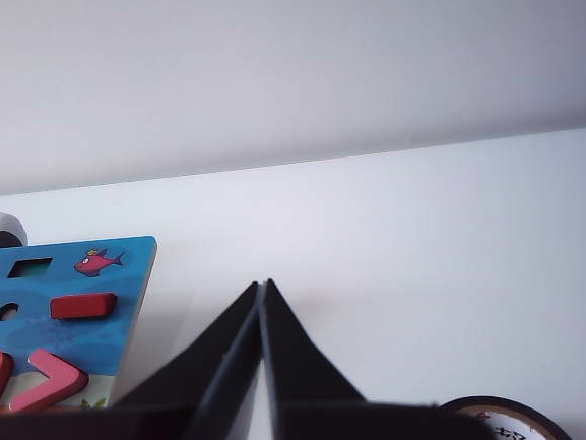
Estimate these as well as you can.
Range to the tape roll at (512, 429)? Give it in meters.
The tape roll at (512, 429) appears at a camera distance of 0.188 m.
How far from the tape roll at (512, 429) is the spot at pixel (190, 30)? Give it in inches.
Going straight from the spot at pixel (190, 30) to the tape roll at (512, 429) covers 17.9 in.
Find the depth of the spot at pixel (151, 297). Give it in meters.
The spot at pixel (151, 297) is at a depth of 0.332 m.
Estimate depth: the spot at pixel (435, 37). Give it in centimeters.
The spot at pixel (435, 37) is at a depth of 48.0 cm.
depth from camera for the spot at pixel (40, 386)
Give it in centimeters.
The estimated depth of the spot at pixel (40, 386) from the camera is 21.4 cm.
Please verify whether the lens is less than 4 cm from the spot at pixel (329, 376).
nope
